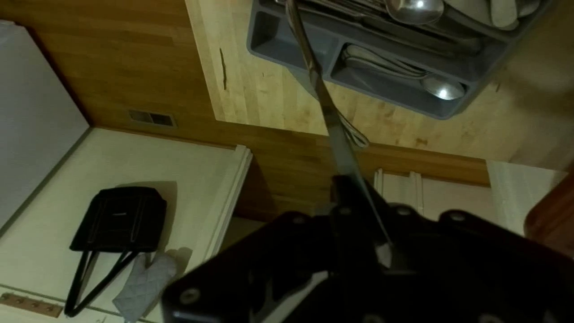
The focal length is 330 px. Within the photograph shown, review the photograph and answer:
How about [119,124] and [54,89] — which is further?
[119,124]

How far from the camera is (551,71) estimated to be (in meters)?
0.441

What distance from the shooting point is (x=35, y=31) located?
5.995 feet

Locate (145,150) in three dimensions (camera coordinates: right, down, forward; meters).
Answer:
(-0.985, -0.085, 2.259)

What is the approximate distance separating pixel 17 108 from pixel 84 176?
20.20 inches

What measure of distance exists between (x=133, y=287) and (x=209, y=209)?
1.883 feet

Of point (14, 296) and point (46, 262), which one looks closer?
point (14, 296)

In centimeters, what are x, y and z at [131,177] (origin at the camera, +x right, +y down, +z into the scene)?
(-100.7, 9.6, 210.0)

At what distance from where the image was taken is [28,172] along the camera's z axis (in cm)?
193.2

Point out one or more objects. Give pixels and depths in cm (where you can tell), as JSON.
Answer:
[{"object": "knife", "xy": [302, 42]}, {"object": "holder", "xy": [323, 45], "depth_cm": 47.6}]

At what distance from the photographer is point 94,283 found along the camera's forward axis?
5.433 ft

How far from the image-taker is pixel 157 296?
5.108 ft

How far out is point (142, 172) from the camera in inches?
84.10

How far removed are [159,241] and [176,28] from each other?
112.3 centimetres

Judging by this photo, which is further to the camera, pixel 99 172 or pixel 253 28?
pixel 99 172

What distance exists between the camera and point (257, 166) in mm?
2391

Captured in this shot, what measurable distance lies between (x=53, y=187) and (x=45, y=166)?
0.145 m

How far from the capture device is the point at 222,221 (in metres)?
1.928
